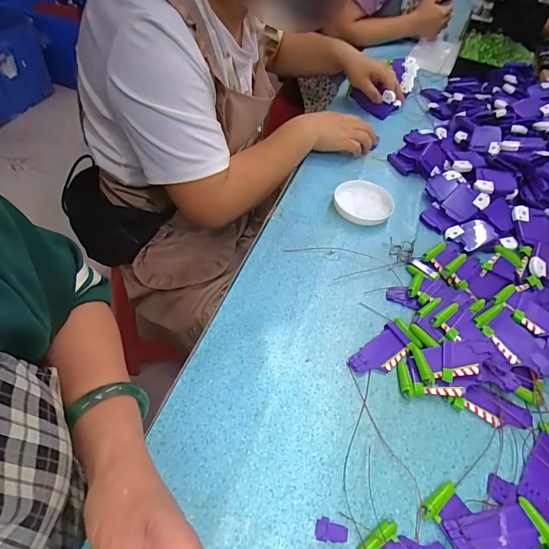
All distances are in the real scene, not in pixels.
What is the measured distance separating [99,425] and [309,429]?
0.197 meters

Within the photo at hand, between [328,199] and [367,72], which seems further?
[367,72]

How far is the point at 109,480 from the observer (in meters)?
0.255

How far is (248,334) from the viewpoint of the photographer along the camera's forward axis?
1.452ft

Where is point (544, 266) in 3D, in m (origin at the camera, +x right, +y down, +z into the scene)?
(0.369, -0.012, 0.525)

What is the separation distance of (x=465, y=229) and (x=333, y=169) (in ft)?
0.772

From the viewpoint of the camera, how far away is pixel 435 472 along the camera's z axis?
372 mm

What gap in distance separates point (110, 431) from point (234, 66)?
560 millimetres

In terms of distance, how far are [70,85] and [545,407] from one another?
2586 millimetres

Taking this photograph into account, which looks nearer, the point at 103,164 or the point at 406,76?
the point at 103,164

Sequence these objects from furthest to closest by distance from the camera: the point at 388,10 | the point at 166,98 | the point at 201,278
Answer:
1. the point at 388,10
2. the point at 201,278
3. the point at 166,98

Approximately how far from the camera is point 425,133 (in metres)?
0.714

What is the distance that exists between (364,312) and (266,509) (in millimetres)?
247

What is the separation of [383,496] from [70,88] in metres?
2.542

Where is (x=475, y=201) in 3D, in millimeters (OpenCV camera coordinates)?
(307, -112, 589)

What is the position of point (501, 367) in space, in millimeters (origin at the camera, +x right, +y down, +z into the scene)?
(248, 102, 422)

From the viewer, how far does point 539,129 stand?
0.678 meters

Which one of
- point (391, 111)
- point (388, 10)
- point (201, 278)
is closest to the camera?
point (201, 278)

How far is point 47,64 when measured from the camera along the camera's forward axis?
2077 mm

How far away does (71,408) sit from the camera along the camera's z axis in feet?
1.029

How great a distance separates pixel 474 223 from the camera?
576mm

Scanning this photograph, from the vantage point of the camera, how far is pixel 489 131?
0.680 m
